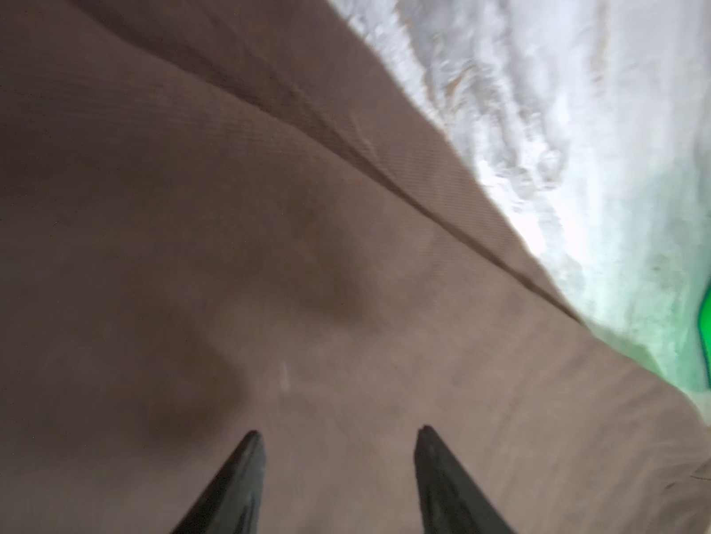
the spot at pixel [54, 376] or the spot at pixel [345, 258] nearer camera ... the spot at pixel [54, 376]
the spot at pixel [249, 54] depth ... 90 millimeters
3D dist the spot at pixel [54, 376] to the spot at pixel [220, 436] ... 54 millimeters
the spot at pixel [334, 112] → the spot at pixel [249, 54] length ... 31 millimeters
